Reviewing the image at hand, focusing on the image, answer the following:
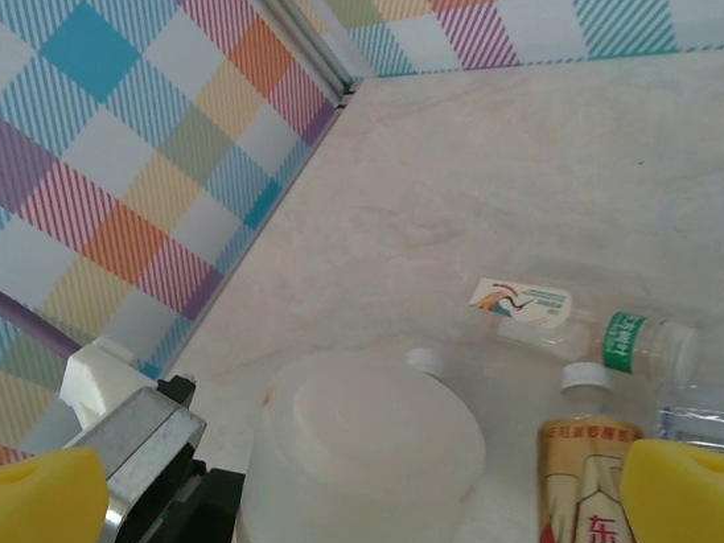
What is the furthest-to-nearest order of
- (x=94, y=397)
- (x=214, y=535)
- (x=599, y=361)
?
(x=599, y=361), (x=214, y=535), (x=94, y=397)

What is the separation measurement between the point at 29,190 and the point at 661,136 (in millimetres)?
688

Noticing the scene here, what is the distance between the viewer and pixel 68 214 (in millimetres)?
655

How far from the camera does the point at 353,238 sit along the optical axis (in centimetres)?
62.7

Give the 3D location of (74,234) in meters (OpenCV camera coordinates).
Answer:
(-0.373, -0.048, 0.664)

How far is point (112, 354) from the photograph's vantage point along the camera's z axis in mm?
175

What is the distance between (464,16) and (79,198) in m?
0.533

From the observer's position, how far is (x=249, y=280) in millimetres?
707

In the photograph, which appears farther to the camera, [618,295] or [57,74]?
[57,74]

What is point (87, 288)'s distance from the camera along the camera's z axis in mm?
689

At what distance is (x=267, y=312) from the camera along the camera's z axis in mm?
648

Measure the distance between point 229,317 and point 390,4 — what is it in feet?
1.513

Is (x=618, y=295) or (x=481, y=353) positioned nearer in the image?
(x=618, y=295)

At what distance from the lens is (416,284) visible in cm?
53.1

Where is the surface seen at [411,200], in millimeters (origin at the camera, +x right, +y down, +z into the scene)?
(57, -83, 605)

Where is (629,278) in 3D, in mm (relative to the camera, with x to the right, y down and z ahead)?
(211, 5, 410)

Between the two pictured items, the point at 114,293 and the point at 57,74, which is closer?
the point at 57,74

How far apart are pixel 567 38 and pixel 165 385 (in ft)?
1.906

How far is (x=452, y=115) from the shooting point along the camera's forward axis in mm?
646

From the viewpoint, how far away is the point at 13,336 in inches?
25.20

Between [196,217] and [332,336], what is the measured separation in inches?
13.38

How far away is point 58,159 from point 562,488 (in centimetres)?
65.3

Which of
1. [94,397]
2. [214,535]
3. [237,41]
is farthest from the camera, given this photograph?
[237,41]
